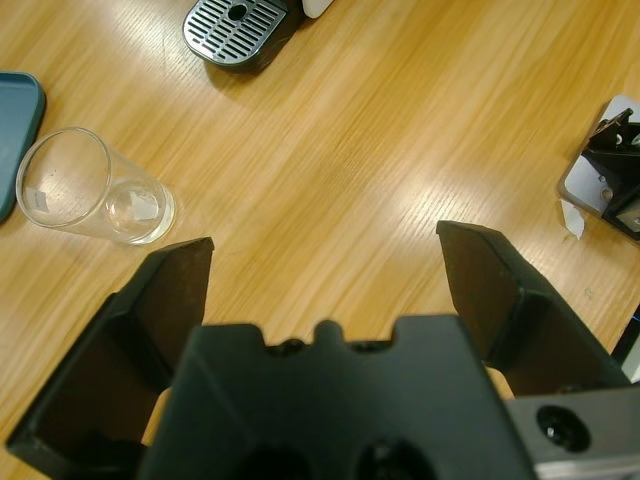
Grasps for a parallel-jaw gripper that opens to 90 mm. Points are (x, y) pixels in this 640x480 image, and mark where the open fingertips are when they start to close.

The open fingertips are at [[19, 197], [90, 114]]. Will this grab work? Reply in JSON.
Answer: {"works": false, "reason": "slips"}

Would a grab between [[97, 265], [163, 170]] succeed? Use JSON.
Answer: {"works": false, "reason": "slips"}

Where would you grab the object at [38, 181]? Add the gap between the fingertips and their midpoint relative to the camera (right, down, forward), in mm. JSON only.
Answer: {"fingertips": [[63, 242], [116, 136]], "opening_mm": 90, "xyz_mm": [-180, -54, 224]}

